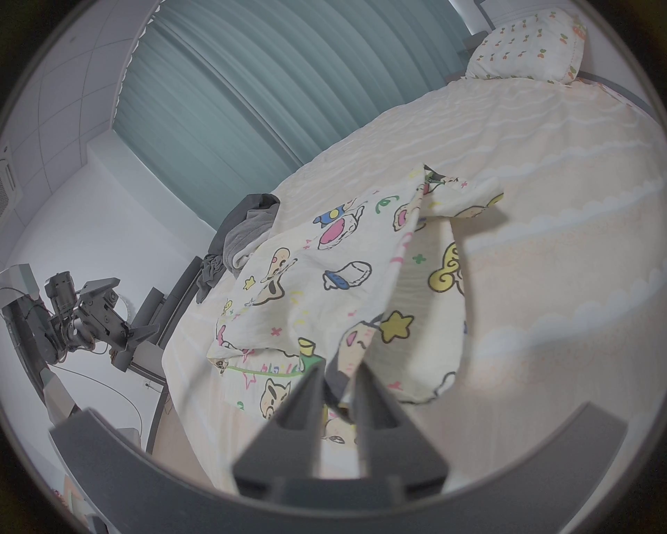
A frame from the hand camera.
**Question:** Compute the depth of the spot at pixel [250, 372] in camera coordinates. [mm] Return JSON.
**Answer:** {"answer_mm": 153}

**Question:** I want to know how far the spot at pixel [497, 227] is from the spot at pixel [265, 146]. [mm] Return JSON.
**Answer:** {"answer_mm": 1745}

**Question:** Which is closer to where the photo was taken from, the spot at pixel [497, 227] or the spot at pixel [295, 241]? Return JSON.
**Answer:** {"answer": "spot at pixel [497, 227]"}

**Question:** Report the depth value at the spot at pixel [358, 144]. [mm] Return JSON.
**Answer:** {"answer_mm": 607}

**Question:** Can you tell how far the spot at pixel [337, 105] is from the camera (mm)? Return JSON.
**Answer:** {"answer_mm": 1041}

